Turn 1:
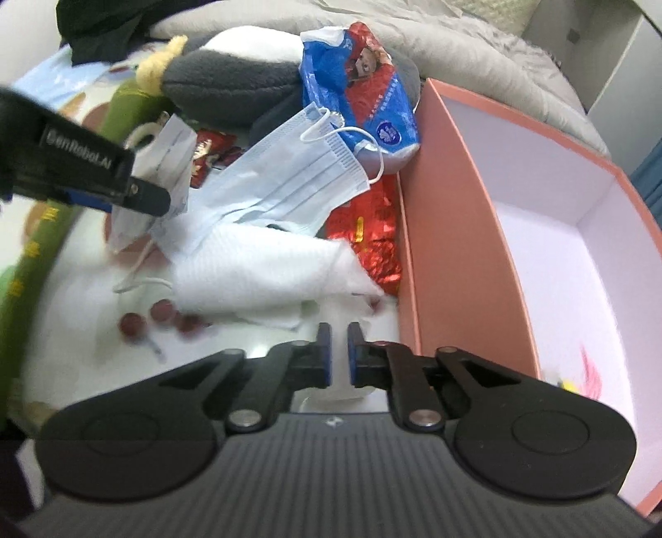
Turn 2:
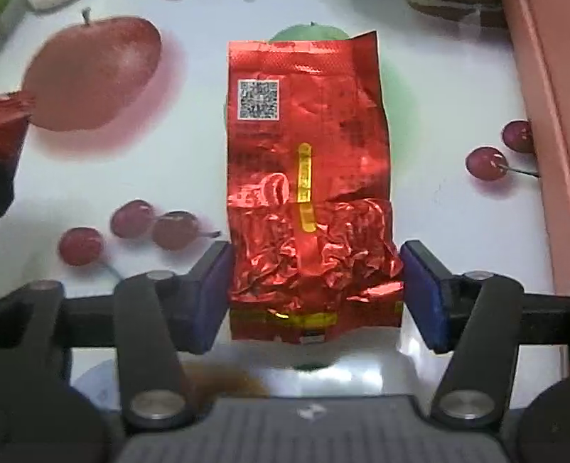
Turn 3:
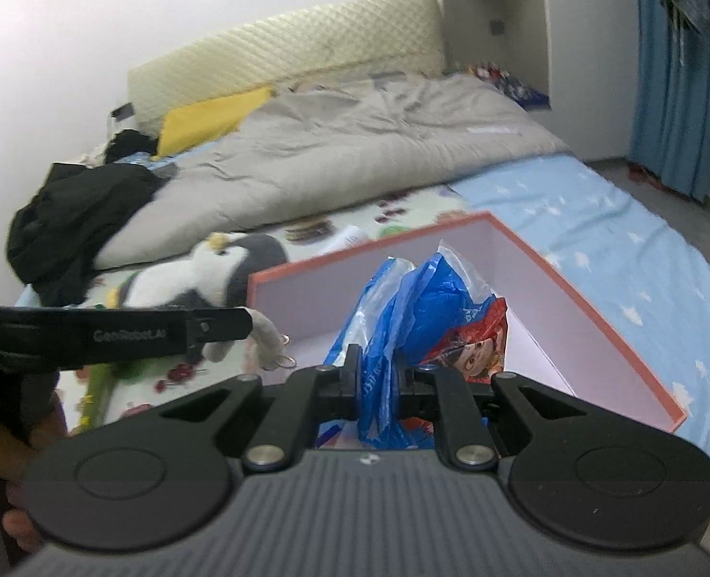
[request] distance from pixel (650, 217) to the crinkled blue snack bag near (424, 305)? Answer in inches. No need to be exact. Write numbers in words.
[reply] twenty-seven inches
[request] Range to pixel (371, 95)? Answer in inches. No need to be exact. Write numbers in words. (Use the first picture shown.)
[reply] nine inches
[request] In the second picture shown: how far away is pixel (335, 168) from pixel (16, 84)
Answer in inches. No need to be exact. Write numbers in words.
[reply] eight inches
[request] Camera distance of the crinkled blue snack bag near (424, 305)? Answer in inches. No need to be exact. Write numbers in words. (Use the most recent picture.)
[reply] six inches
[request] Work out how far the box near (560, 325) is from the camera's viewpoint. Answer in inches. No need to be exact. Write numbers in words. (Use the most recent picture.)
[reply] thirteen inches
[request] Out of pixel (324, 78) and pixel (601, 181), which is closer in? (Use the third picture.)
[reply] pixel (601, 181)
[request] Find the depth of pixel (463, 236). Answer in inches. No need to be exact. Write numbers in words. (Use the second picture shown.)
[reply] eight inches
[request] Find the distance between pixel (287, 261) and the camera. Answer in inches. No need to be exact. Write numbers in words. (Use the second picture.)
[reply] six inches
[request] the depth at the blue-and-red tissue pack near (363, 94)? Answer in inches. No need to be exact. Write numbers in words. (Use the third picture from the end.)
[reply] nine inches
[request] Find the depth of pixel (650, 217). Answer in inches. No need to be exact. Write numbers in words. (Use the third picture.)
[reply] twenty-one inches
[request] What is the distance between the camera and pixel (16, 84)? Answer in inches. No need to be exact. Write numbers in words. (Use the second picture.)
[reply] ten inches
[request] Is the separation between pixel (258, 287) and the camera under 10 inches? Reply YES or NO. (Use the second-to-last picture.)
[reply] YES
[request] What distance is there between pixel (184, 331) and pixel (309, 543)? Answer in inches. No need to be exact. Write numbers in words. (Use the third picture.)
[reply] five inches
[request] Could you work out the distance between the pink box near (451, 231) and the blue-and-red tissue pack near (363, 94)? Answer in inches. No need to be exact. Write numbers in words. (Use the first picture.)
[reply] six inches
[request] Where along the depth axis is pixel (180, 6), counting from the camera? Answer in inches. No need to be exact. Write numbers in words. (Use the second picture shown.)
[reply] eleven inches
